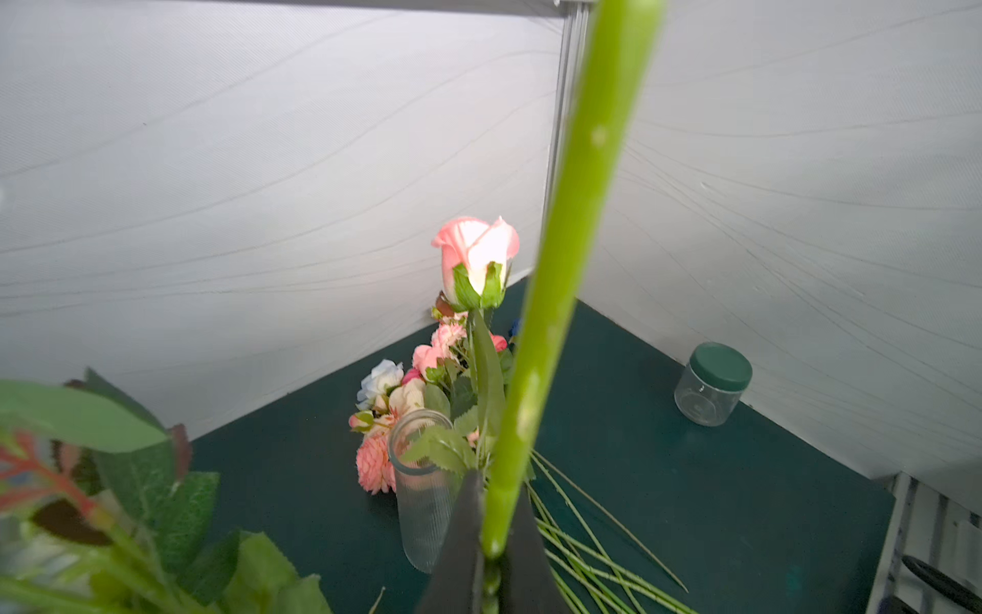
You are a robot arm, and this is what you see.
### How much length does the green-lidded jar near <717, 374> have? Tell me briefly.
Judging from the image, the green-lidded jar near <717, 374> is about 12.9 centimetres long.

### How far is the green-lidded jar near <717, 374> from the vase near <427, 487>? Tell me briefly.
The distance separating the green-lidded jar near <717, 374> and the vase near <427, 487> is roughly 45.8 centimetres.

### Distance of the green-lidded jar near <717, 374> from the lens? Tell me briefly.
The camera is separated from the green-lidded jar near <717, 374> by 52.5 centimetres.

